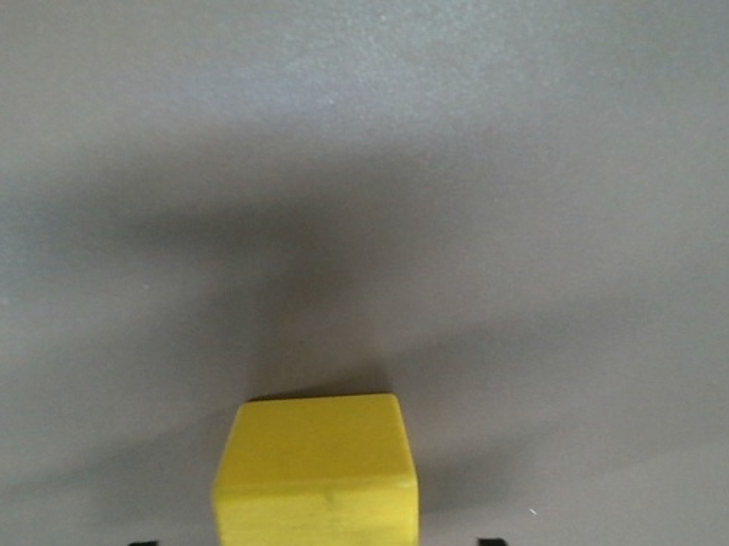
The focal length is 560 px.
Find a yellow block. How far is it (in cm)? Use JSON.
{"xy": [315, 484], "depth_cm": 13.2}
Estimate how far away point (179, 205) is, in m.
0.153
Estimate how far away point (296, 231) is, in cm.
15.6
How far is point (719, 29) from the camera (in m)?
0.141
